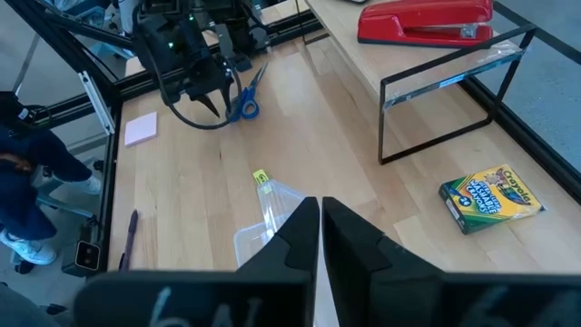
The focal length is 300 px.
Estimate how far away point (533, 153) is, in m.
0.447
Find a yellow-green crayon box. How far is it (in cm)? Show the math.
Pixel: (488, 199)
Edge pixels: (451, 211), (526, 187)
Span in pixels = sqrt((526 - 451)^2 + (211 - 187)^2) = 79 px
Actual span ≈ 10.6 cm
Distance from the camera = focal length * actual span / span in pixels = 300 * 10.6 / 79 = 40.3 cm
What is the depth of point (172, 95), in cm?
54.2
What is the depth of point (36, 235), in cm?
136.2
